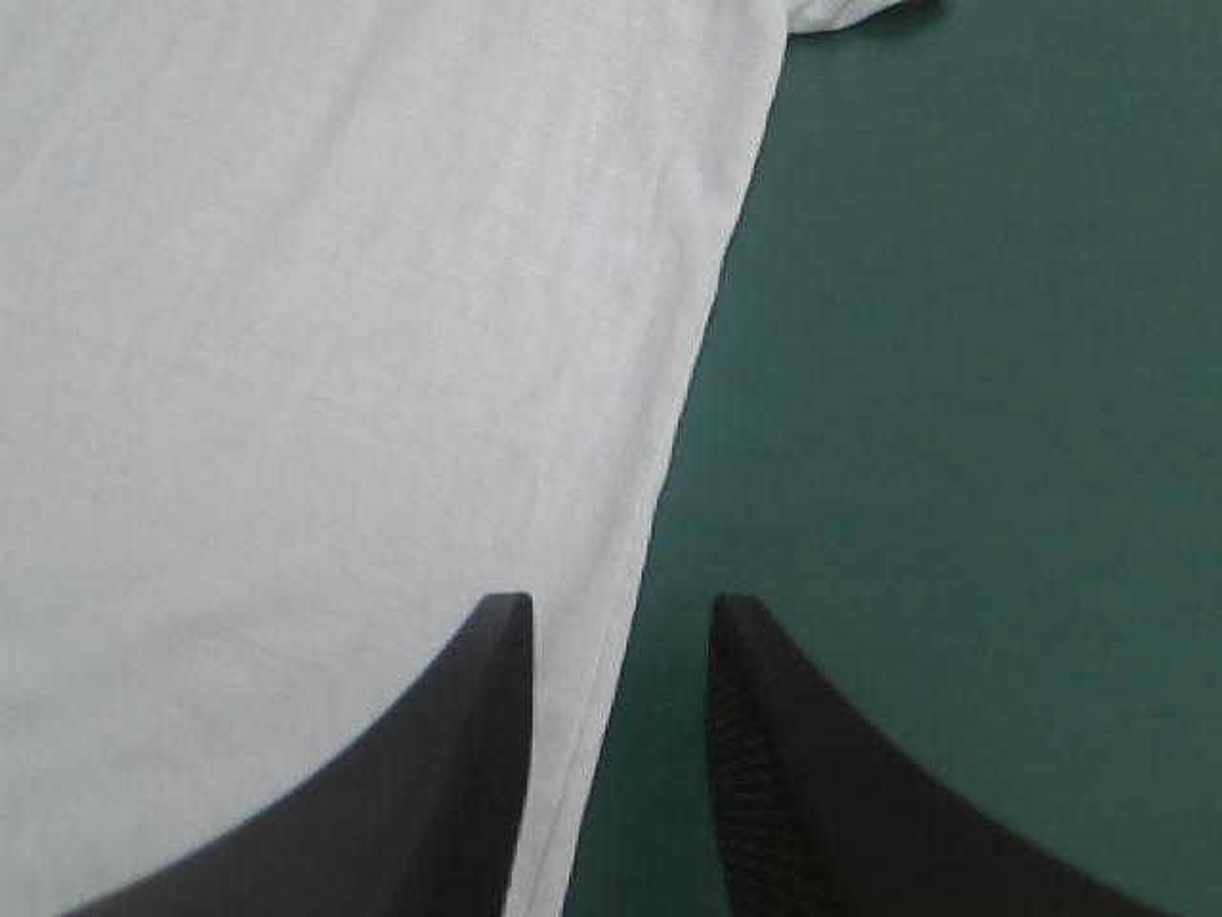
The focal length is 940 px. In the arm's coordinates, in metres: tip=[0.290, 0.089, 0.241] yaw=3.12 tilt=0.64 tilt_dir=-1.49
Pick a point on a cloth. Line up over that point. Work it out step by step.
Cloth: at (358, 272)
Going straight down, the gripper lands at: (647, 672)
Gap right in the image ≈ -0.095 m
Gap up in the image ≈ 0.123 m
Image right, in the arm's axes = (cos(yaw), sin(yaw)) = (cos(3.12), sin(3.12)) = (-1.000, 0.022)
Image up, in the arm's axes = (-sin(yaw), cos(yaw)) = (-0.022, -1.000)
Move = gap right · image right + gap up · image up = -0.095 · (-1.000, 0.022) + 0.123 · (-0.022, -1.000) = (0.092, -0.125) m
New position = tip + move = (0.290, 0.089) + (0.092, -0.125) = (0.382, -0.036) m
Distance to move = √(0.092² + (-0.125)²) = 0.155 m
Already lined up (within 0.02 m)? 0.155 ≥ 0.02, so no
